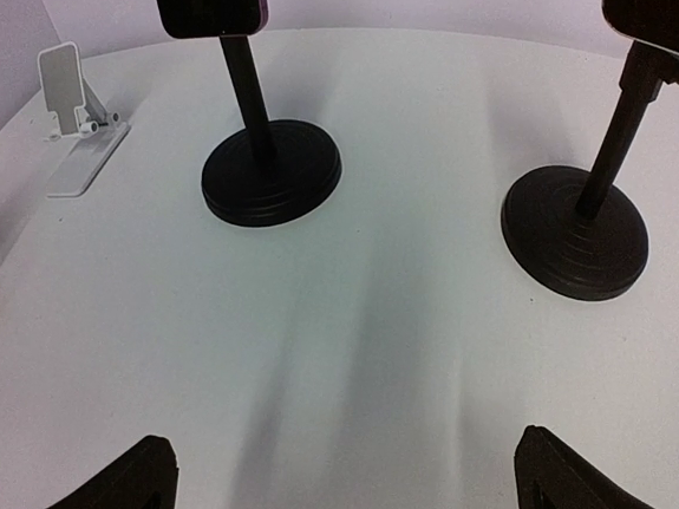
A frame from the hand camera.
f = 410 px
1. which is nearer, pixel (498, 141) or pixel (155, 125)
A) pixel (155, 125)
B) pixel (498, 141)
B) pixel (498, 141)
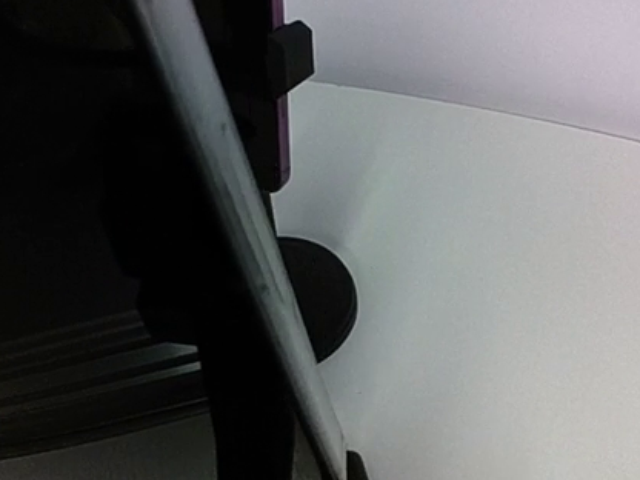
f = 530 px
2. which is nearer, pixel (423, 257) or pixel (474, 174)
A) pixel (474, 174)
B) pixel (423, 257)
B) pixel (423, 257)
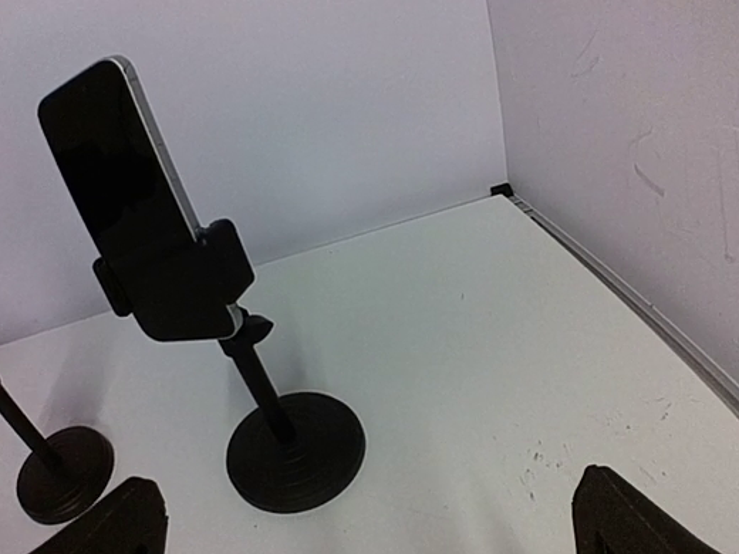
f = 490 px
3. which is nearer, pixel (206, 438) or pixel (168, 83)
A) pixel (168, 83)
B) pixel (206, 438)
B) pixel (206, 438)
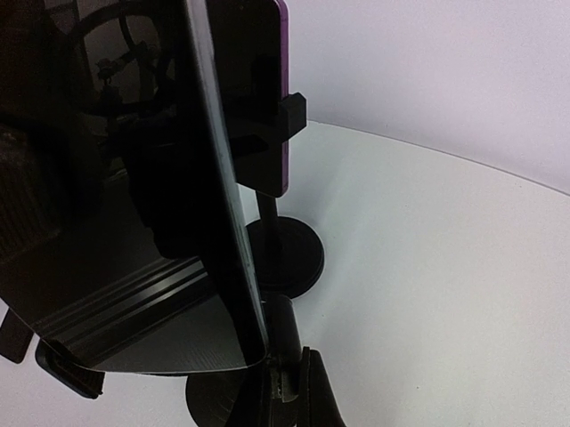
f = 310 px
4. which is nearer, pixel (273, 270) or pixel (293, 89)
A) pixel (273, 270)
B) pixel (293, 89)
A) pixel (273, 270)
